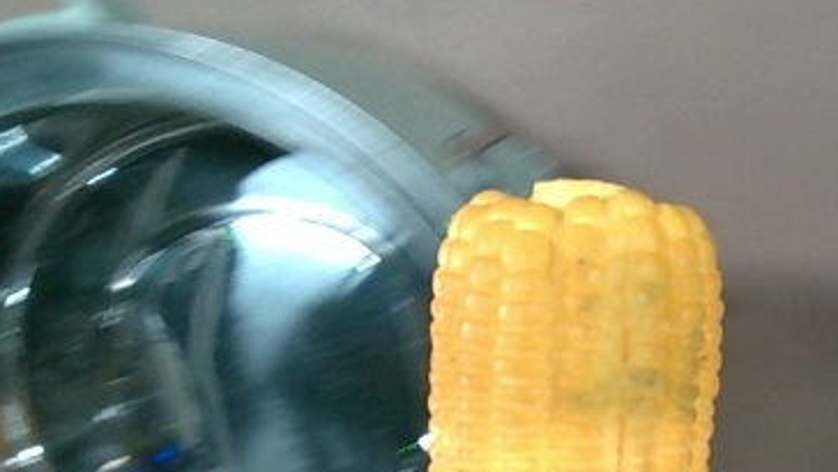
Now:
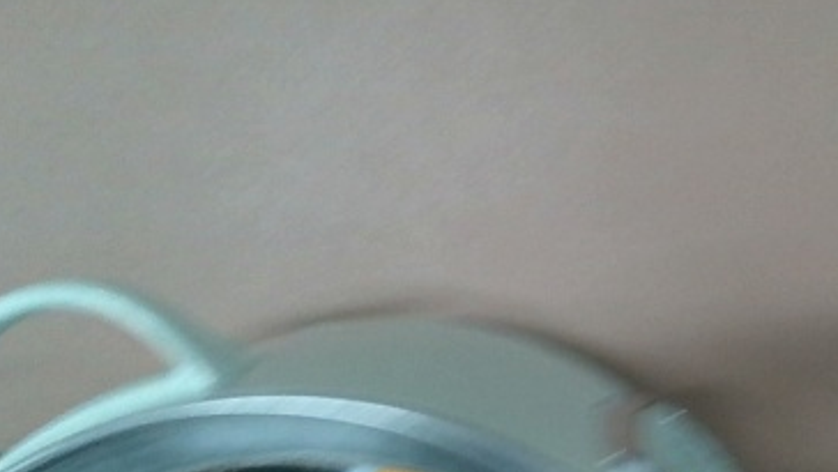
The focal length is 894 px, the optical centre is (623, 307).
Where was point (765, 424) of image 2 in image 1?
hidden
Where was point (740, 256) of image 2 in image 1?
[643, 38]
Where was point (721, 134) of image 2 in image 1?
out of view
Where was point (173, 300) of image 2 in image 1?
[112, 2]
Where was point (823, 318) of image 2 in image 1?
[712, 109]
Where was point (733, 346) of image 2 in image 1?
[625, 123]
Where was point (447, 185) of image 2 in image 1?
out of view
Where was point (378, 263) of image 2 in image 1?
out of view
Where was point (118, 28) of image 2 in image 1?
out of view
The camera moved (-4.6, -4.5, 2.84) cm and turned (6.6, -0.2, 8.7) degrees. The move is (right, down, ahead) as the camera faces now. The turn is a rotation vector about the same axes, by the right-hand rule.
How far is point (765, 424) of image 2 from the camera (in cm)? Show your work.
Match in image 1: hidden, so can't triangulate
Depth by eye ≈ 32.7 cm
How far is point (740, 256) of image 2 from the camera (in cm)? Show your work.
Match in image 1: (643, 38)
Lens distortion: small
Without the rotation = (643, 38) rotated by (-6.6, 0.2, -8.7) degrees = (613, 146)
Disparity in x = 613 − 740 = -127 px
Pixels from centre = 613 − 623 = -10 px
Depth = (focal length × move right − pixels from centre × move ahead) ÷ disparity = (894 × (-4.6) − (-10) × 2.84) ÷ (-127) = (-4112.4 − (-28.4)) ÷ (-127) = -4084 ÷ (-127) = 32.2 cm
